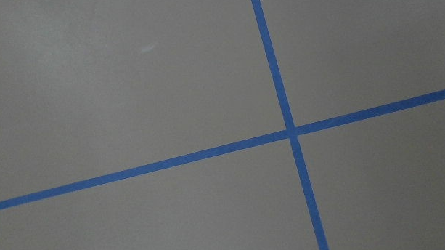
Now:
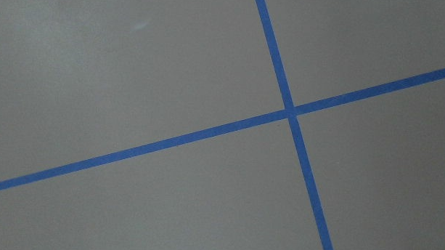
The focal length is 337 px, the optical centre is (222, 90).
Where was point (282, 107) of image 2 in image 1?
[284, 128]
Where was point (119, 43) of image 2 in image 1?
[128, 65]
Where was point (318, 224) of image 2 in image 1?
[318, 240]
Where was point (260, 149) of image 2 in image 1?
[263, 167]
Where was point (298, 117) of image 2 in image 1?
[299, 137]
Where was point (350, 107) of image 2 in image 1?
[349, 128]
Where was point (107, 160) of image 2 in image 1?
[116, 178]
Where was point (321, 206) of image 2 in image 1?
[321, 222]
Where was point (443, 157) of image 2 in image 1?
[437, 176]
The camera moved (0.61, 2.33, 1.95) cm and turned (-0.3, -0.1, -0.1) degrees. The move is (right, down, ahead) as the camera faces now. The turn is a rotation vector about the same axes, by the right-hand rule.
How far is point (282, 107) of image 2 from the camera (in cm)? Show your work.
Same point in image 1: (284, 128)
Lens distortion: small
With the camera's turn undone = (284, 128) rotated by (0.3, 0.1, 0.1) degrees = (285, 126)
Parallax in y = 126 − 107 = 19 px
Pixels from centre = 126 − 90 = 36 px
Depth = (focal length × move down − pixels from centre × move ahead) ÷ parallax = (337 × 2.33 − 36 × 1.95) ÷ 19 = (785.21 − 70.2) ÷ 19 = 715.01 ÷ 19 = 37.6 cm
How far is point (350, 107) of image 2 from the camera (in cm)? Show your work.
Same point in image 1: (349, 128)
Lens distortion: small
With the camera's turn undone = (349, 128) rotated by (0.3, 0.1, 0.1) degrees = (350, 126)
Parallax in y = 126 − 107 = 19 px
Pixels from centre = 126 − 90 = 36 px
Depth = (focal length × move down − pixels from centre × move ahead) ÷ parallax = (337 × 2.33 − 36 × 1.95) ÷ 19 = (785.21 − 70.2) ÷ 19 = 715.01 ÷ 19 = 37.6 cm
